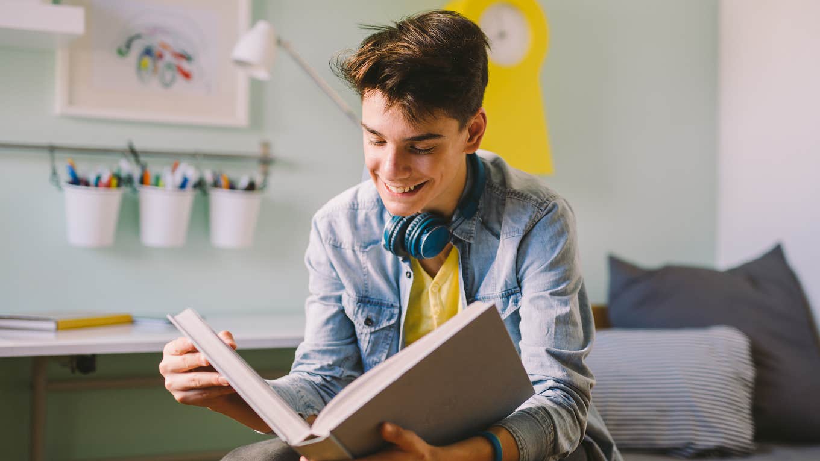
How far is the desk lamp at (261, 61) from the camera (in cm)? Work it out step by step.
Edge pixels: (257, 21), (358, 125)
True size across the line of sight ≈ 38.3 cm
Apparent size = √((358 - 257)² + (125 - 21)²) = 145 px
Focal length ≈ 690 px
Distance = focal length · true size / apparent size = 690 · 38.3 / 145 = 182.3 cm
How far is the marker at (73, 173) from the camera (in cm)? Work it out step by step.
Edge pixels: (68, 159), (75, 184)
True size across the line of sight ≈ 6.7 cm
Apparent size = √((75 - 68)² + (184 - 159)²) = 26 px
Distance = focal length · true size / apparent size = 690 · 6.7 / 26 = 177.8 cm
